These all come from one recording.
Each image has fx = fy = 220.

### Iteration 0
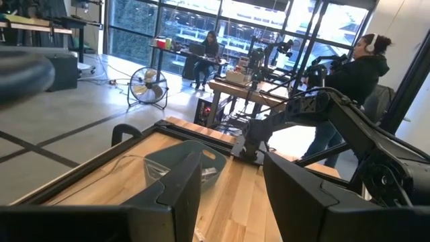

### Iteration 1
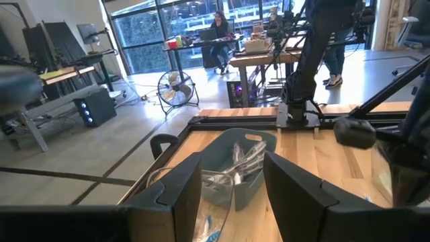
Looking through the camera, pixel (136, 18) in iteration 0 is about 4.78 meters away.
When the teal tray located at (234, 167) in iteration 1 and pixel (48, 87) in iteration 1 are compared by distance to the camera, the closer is the teal tray located at (234, 167) in iteration 1.
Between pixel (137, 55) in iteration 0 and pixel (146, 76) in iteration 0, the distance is 1.75 meters.
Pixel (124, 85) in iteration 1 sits 5.02 meters from the camera.
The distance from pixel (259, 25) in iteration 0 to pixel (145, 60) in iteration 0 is 2.62 meters.
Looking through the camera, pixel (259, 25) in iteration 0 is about 4.12 meters away.
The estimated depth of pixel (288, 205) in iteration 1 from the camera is 0.08 meters.
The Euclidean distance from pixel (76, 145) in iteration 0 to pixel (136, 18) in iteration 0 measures 3.69 meters.
